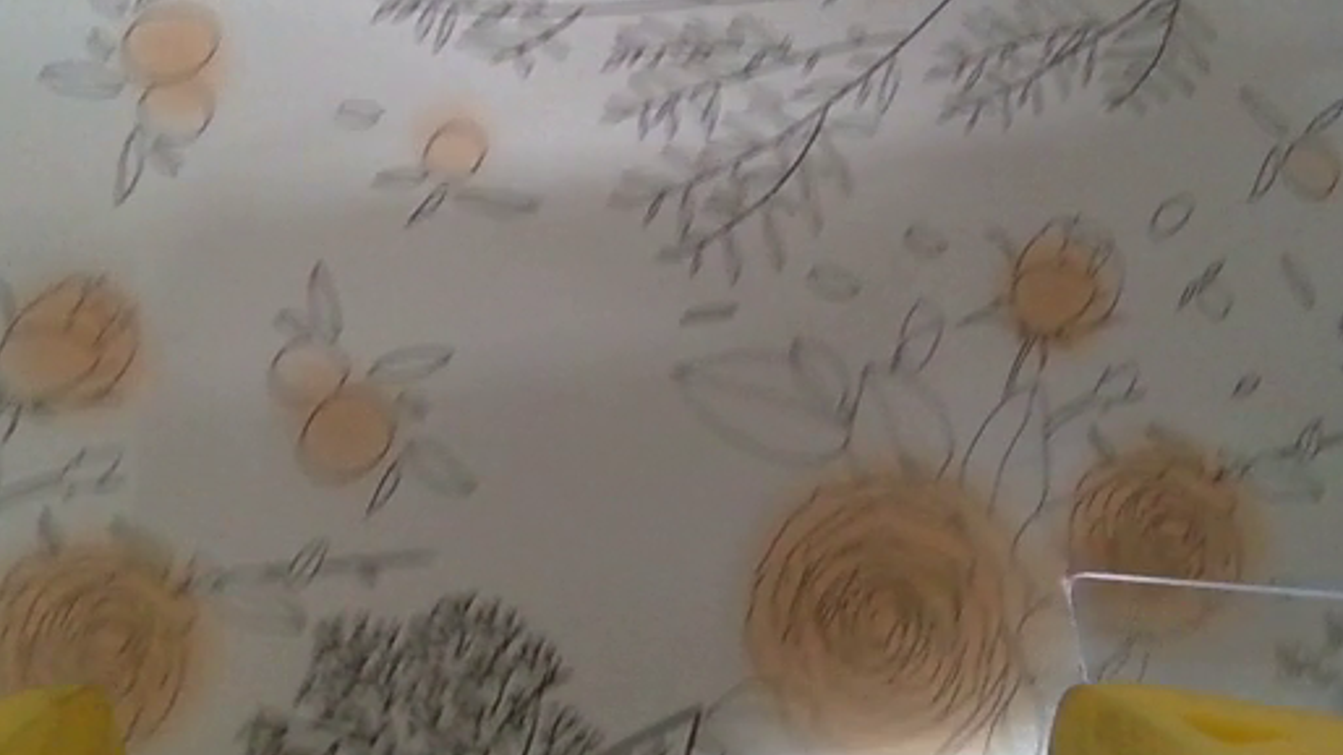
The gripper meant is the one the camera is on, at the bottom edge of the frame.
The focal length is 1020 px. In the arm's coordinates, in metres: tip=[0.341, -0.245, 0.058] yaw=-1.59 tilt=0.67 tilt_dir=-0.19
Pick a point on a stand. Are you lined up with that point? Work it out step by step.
Stand: at (1171, 607)
Spot straight below the gripper: (582, 676)
Error right in the picture: about 0.084 m
Error up in the picture: about 0.007 m
Picture right, in the arm's axes = (cos(yaw), sin(yaw)) = (cos(-1.59), sin(-1.59)) = (-0.019, -1.000)
Picture up, in the arm's axes = (-sin(yaw), cos(yaw)) = (1.000, -0.019)
Move = error right * picture right + error up * picture up = 0.084 * (-0.019, -1.000) + 0.007 * (1.000, -0.019) = (0.005, -0.084) m
New position = tip + move = (0.341, -0.245) + (0.005, -0.084) = (0.346, -0.329) m
Distance to move = sqrt(0.005^2 + (-0.084)^2) = 0.084 m
Lined up (within 0.02 m)? 0.084 >= 0.02, so no
